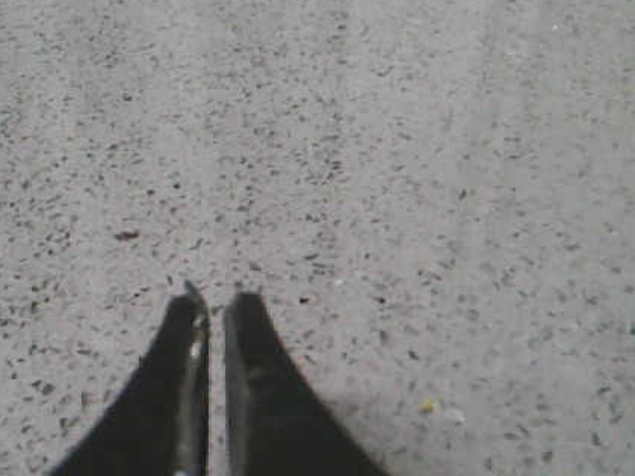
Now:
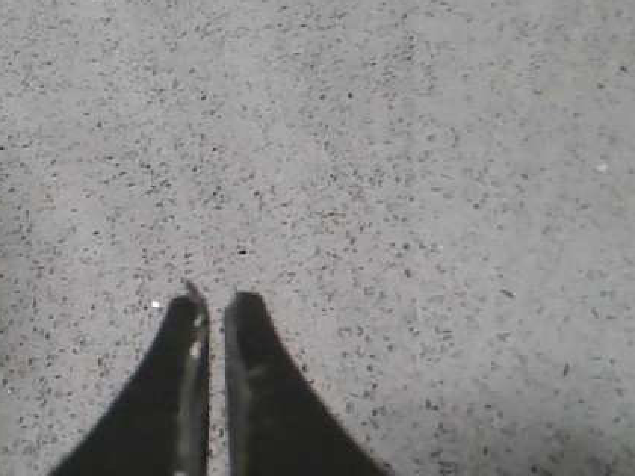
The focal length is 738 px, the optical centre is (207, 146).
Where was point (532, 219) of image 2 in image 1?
[437, 83]
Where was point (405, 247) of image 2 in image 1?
[302, 98]
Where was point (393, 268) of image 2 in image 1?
[287, 113]
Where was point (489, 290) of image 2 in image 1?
[385, 131]
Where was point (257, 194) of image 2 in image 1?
[153, 57]
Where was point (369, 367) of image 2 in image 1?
[247, 185]
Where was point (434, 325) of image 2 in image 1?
[324, 155]
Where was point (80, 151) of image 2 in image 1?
out of view
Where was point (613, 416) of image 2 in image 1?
[510, 228]
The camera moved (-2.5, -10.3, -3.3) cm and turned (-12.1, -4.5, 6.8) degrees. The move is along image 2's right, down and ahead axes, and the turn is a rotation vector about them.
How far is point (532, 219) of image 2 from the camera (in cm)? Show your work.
Same point in image 1: (437, 83)
Lens distortion: small
Corrected for the turn = (437, 83) rotated by (12.1, 4.5, -6.8) degrees = (495, -116)
Shift in y = -116 - 219 = -335 px
Pixels from centre = -116 - 146 = -262 px
Depth = (focal length * move down - pixels from centre * move ahead) / shift = (738 * (-10.3) - (-262) * (-3.3)) / (-335) = (-7601.4 - 864.6) / (-335) = -8466 / (-335) = 25.3 cm
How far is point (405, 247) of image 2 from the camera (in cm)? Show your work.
Same point in image 1: (302, 98)
Lens distortion: small
Corrected for the turn = (302, 98) rotated by (12.1, 4.5, -6.8) degrees = (350, -80)
Shift in y = -80 - 247 = -327 px
Pixels from centre = -80 - 146 = -226 px
Depth = (focal length * move down - pixels from centre * move ahead) / shift = (738 * (-10.3) - (-226) * (-3.3)) / (-327) = (-7601.4 - 745.8) / (-327) = -8347.2 / (-327) = 25.5 cm
